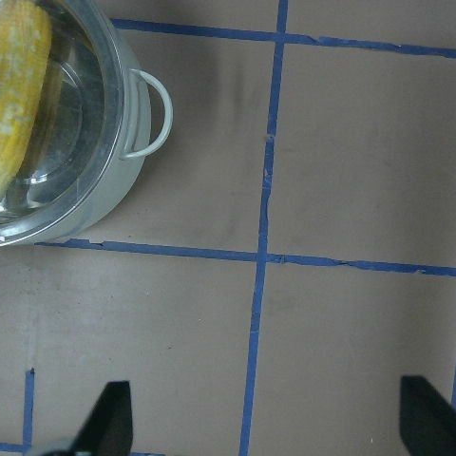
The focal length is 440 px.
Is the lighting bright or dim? The lighting is fairly dim and even, with soft shadows.
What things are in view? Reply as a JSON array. ["metal pot with a loop handle", "yellow corn-like object", "blue tape lines", "tan surface", "dark gripper tips"]
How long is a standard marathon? About 42.2 kilometres
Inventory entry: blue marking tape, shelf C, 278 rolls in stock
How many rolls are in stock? There are 278 rolls in stock.
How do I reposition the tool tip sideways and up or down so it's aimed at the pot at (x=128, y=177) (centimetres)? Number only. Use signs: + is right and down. -10.6, -7.7
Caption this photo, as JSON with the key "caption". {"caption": "A pot holding a yellow item on a surface marked with a blue grid"}
